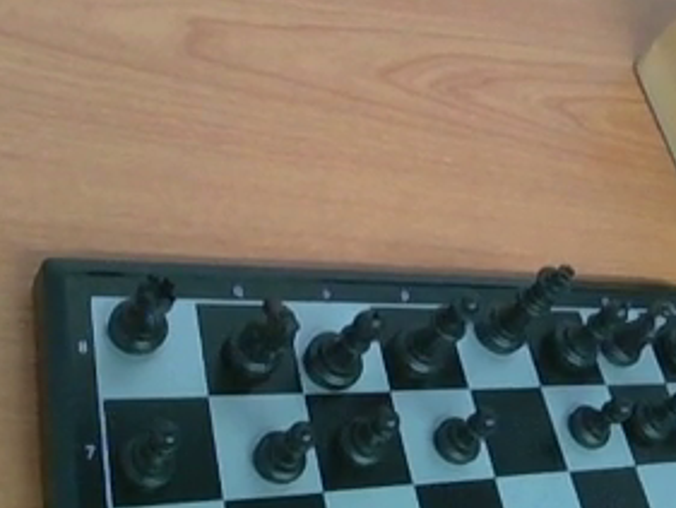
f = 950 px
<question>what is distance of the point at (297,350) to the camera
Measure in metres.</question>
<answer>0.305 metres</answer>
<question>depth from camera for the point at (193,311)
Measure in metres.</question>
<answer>0.296 metres</answer>
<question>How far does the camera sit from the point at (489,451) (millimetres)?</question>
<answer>317 millimetres</answer>
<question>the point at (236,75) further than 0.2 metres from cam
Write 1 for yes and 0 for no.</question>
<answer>1</answer>
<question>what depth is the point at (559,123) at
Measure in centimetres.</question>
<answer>46.0 centimetres</answer>
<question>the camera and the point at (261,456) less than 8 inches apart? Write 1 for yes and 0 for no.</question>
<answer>0</answer>
